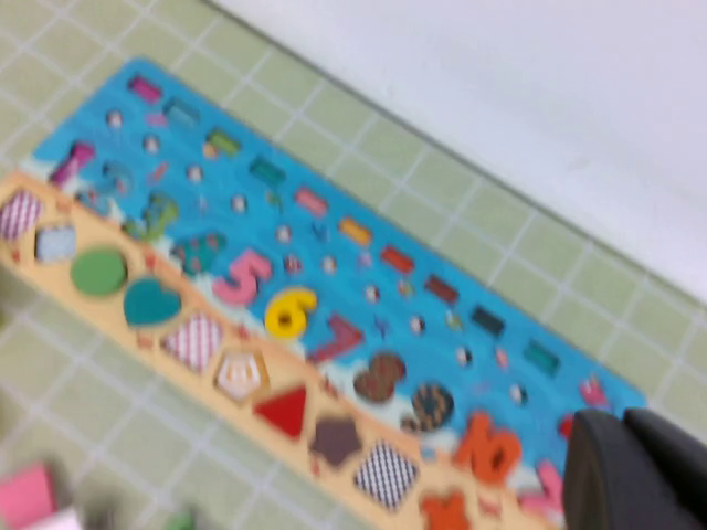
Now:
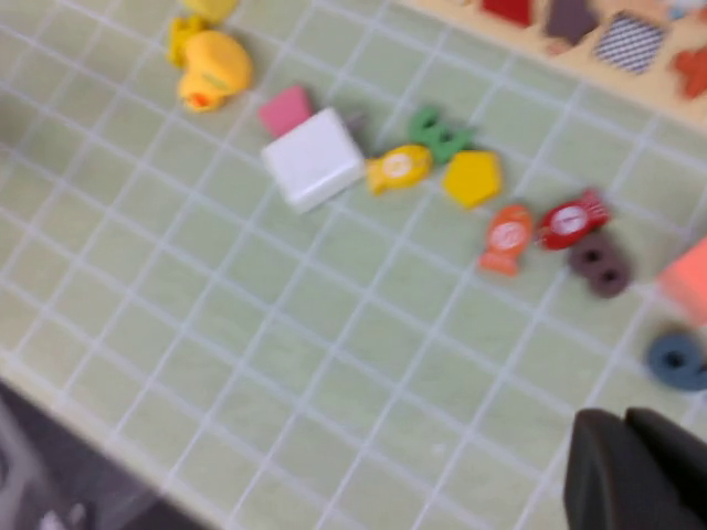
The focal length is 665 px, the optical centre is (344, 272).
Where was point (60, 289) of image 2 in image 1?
out of view
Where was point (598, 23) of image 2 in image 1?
[360, 447]
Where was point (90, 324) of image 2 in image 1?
out of view
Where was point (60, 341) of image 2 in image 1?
out of view
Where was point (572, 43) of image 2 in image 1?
[334, 465]
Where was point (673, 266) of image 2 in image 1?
out of view
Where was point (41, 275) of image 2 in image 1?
out of view
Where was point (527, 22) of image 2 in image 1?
[296, 434]
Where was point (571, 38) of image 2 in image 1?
[335, 460]
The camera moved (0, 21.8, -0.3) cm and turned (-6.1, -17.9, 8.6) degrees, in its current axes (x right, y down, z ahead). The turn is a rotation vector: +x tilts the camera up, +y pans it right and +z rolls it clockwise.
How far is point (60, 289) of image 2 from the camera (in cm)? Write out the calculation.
Match in image 1: out of view, so can't triangulate
Depth by eye ~ 47.7 cm
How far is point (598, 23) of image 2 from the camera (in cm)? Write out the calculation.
Match in image 1: (360, 447)
Lens distortion: small
Corrected for the turn = (360, 447) rotated by (6.1, 17.9, -8.6) degrees = (596, 361)
Disparity in y = 361 - 23 = 338 px
Pixels from centre = 361 - 272 = 89 px
Depth = (focal length * move down - pixels from centre * move ahead) / disparity = (665 * 21.8 - 89 * (-0.3)) / 338 = (14497 - (-26.7)) / 338 = 14523.7 / 338 = 43.0 cm
